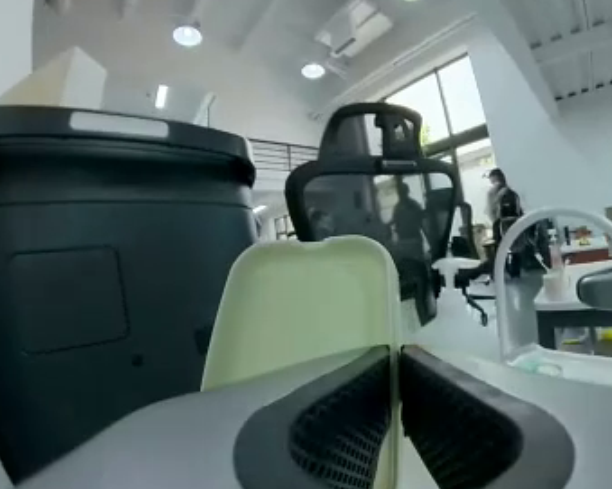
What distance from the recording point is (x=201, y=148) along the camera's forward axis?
0.41 meters

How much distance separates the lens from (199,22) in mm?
4692

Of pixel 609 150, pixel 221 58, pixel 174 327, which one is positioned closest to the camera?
pixel 174 327

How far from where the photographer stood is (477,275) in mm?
1977

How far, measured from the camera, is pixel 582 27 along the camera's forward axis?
1.29 meters

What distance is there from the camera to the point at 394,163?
24.24 inches

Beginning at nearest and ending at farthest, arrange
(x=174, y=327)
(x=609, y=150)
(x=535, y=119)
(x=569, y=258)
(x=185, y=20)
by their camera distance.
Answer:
(x=174, y=327)
(x=569, y=258)
(x=609, y=150)
(x=535, y=119)
(x=185, y=20)

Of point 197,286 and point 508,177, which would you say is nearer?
point 197,286

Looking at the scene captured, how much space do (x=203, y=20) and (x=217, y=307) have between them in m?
6.56

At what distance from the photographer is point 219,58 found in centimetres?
555.4

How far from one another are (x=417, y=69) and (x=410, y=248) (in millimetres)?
6064

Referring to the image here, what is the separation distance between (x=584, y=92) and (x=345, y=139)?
5.13 m

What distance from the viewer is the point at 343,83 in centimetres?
617.3

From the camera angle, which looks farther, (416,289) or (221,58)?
(221,58)

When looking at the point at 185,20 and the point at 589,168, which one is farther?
the point at 185,20

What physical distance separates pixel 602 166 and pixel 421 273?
470.2 cm

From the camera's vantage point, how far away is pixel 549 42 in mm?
1651

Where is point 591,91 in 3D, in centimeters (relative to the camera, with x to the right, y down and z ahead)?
(441.7, -248.6, 237.7)

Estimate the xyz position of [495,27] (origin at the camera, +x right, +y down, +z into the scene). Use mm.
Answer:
(1396, -1757, 1413)

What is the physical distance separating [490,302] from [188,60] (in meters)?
7.08

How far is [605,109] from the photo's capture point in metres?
2.27

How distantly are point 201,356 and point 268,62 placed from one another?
24.066ft

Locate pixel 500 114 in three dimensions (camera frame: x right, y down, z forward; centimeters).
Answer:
(340.8, -237.7, 371.8)
